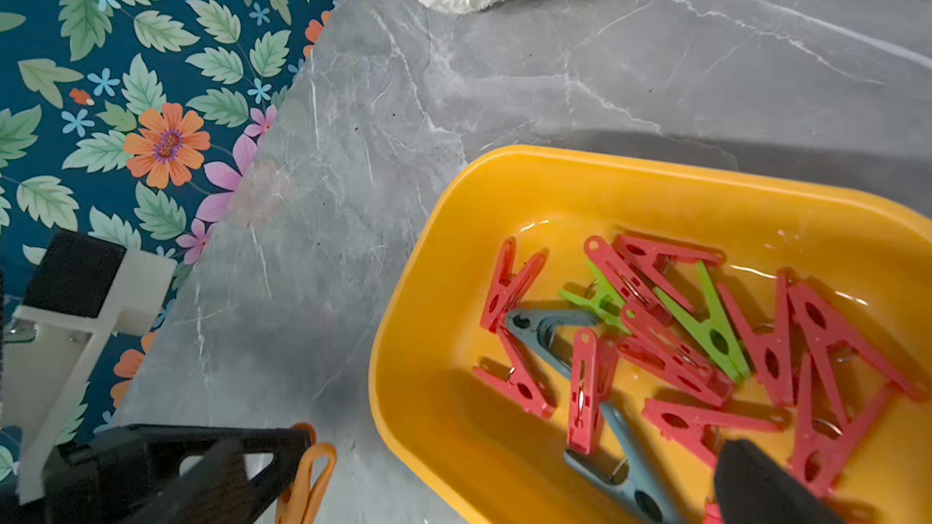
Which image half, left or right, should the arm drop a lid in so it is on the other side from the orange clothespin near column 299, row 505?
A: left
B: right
B
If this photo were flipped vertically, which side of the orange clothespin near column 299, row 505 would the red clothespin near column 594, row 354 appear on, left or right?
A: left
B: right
B
